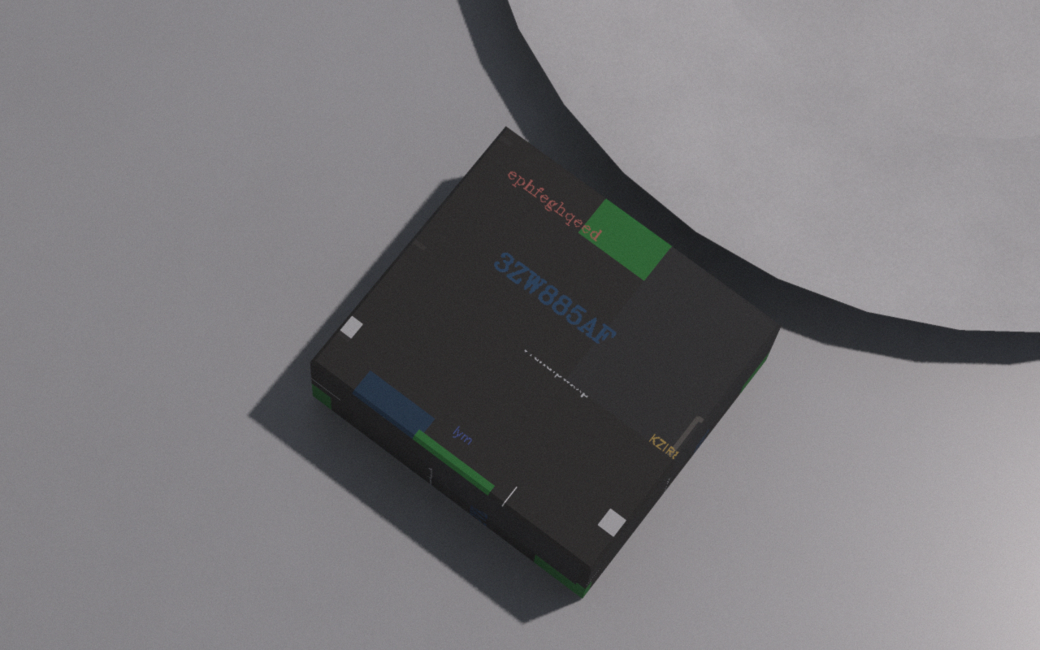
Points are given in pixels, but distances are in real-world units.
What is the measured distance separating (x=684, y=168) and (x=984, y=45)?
0.273 ft

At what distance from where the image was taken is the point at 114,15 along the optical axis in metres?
0.668

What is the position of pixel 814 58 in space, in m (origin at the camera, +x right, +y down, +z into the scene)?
(0.070, -0.063, 0.669)

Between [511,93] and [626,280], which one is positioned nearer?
[626,280]

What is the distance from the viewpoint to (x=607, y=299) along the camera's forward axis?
623 millimetres

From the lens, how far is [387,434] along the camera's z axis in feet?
2.045

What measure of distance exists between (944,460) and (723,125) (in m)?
0.093

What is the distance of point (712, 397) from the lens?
2.023 ft

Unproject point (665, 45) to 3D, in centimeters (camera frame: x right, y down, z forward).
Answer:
(3.4, -6.6, 66.0)

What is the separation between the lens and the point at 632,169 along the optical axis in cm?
64.4

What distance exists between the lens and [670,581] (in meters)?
0.632

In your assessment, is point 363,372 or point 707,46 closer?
point 363,372

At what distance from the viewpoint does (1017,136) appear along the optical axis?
665 mm

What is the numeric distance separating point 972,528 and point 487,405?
0.117m

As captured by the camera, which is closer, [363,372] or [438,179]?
[363,372]

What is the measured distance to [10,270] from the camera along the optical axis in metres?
0.647

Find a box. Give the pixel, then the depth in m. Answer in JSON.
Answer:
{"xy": [543, 360], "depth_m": 0.617}

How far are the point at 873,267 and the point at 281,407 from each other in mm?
139
